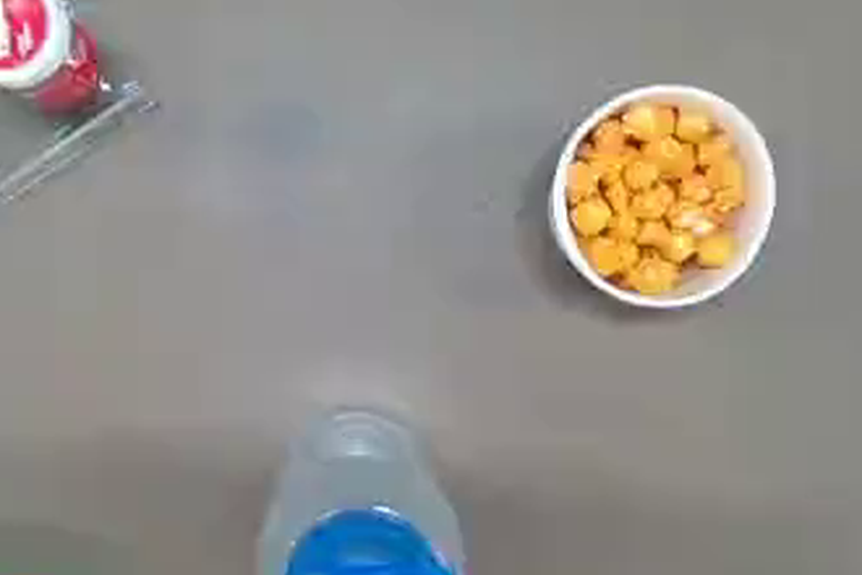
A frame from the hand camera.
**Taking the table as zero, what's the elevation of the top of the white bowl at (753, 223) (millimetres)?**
72 millimetres.

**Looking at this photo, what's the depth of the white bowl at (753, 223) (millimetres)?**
542 millimetres.

